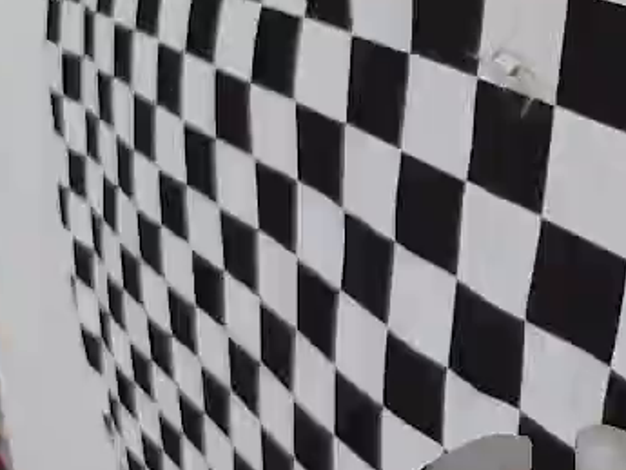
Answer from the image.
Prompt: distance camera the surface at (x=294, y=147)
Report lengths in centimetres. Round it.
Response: The surface at (x=294, y=147) sits about 24 centimetres away.

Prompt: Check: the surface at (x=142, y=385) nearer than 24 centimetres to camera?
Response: no

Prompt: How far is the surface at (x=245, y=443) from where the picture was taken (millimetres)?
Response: 298 millimetres, roughly.

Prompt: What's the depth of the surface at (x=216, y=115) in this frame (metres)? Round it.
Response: The depth is 0.27 metres.

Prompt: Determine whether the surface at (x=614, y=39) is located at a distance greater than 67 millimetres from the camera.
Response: yes

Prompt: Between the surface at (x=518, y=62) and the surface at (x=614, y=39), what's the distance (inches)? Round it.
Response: They're about 1 inch apart.

